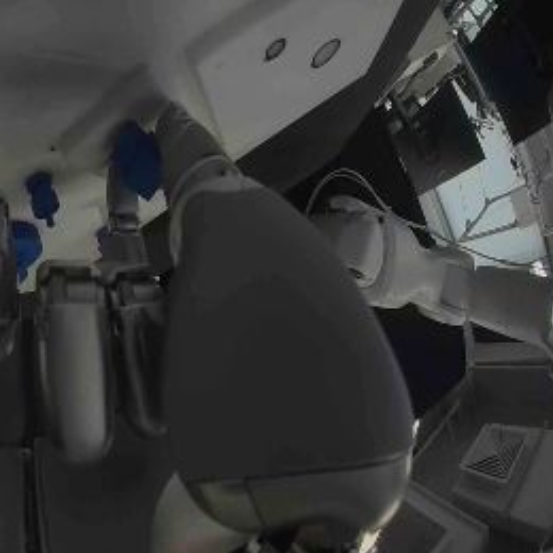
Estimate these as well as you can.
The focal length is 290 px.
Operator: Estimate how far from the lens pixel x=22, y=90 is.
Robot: Approximately 0.057 m
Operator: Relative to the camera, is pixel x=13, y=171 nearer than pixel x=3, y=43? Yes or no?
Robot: No
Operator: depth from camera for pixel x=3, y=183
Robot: Approximately 0.081 m
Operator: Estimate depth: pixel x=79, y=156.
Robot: Approximately 0.097 m
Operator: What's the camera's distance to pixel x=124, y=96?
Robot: Approximately 0.090 m
